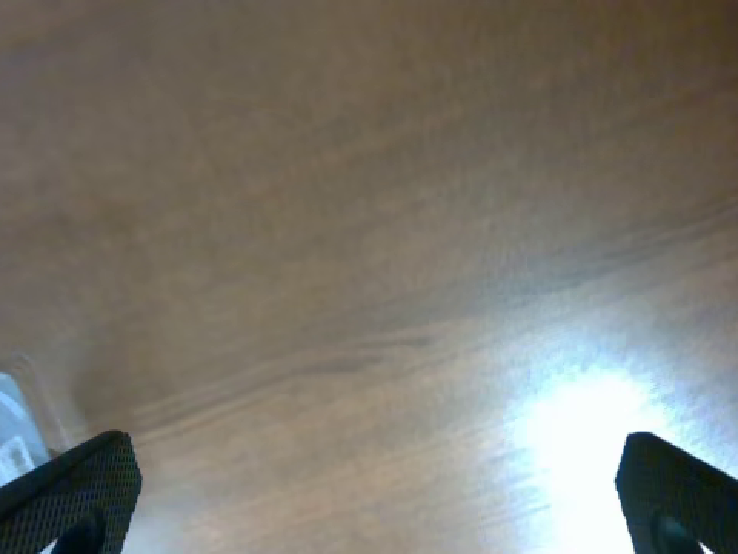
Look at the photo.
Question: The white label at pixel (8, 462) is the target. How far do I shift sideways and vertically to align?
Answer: Shift 253 millimeters to the left and 186 millimeters down.

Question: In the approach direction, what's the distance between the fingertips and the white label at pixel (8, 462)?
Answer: The white label at pixel (8, 462): 181 millimeters.

